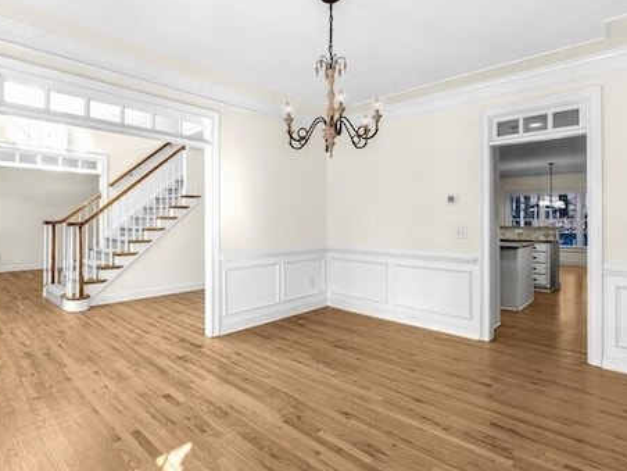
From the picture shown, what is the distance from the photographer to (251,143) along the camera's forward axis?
463 centimetres

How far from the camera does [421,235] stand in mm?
4896

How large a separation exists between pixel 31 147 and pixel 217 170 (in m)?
4.96

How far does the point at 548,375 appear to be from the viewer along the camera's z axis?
3.56 m

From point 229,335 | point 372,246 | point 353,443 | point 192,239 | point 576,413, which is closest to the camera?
point 353,443

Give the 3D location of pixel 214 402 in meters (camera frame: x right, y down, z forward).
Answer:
(-0.76, 1.24, 2.84)

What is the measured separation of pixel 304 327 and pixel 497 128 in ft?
10.6

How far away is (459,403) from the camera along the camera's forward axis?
2.99 meters

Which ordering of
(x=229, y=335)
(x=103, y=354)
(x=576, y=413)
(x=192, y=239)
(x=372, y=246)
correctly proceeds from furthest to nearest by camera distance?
(x=192, y=239) → (x=372, y=246) → (x=229, y=335) → (x=103, y=354) → (x=576, y=413)

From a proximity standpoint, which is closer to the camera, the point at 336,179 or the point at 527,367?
the point at 527,367

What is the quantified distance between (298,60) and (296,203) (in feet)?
7.15

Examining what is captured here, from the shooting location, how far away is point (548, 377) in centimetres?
353

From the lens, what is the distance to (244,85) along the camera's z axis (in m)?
4.14

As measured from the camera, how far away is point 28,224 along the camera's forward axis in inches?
350

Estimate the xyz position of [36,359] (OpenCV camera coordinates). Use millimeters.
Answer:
(-2697, 1194, 3473)

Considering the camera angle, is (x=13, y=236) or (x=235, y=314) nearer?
(x=235, y=314)

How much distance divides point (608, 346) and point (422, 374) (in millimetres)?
1763

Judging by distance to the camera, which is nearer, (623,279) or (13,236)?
(623,279)

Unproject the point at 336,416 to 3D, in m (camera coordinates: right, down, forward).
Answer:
(0.14, 1.25, 2.73)

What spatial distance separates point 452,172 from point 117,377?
4.15 metres

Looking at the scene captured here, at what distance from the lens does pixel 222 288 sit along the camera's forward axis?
437cm

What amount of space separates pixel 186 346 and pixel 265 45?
10.2ft

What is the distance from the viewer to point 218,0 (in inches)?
95.3
